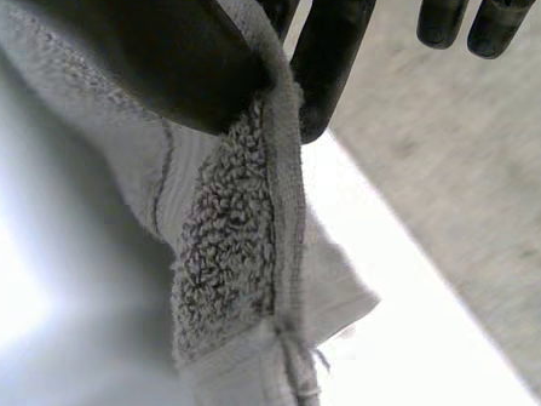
So how far away from us is the point at (x=449, y=172) in this picture? Report lengths in millimeters. Format: JSON
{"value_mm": 615}

For this image, determine the depth of the point at (x=395, y=108). Report lengths in millimeters. Format: JSON
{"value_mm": 650}

camera distance: the point at (x=373, y=75) less than the point at (x=533, y=359)? Format: JSON
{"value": false}

What's the length of the vector from the point at (x=418, y=344) to the point at (x=360, y=241)? Report lengths in millimeters. Format: JSON
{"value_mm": 127}

Distance of the point at (x=373, y=75) relative to the point at (x=533, y=359)? Report lengths in millimeters. Format: JSON
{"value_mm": 421}

